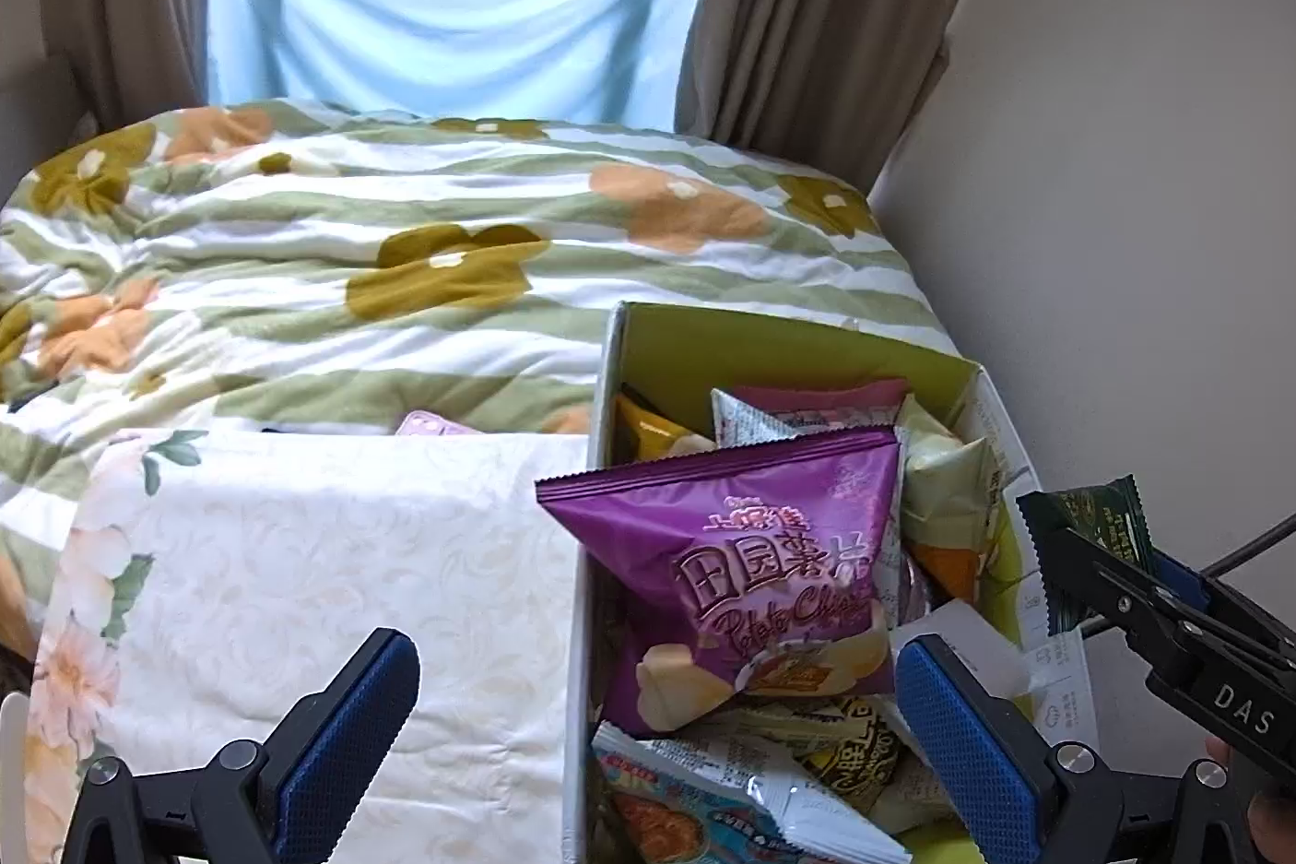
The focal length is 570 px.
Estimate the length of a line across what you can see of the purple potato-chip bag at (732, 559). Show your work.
Actual span: about 9.3 cm
Endpoints: (713, 452), (757, 694)
Span in the image = sqrt((757 - 713)^2 + (694 - 452)^2) = 246 px
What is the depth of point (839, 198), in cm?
107.5
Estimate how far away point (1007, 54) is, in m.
0.690
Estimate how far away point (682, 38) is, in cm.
104.5
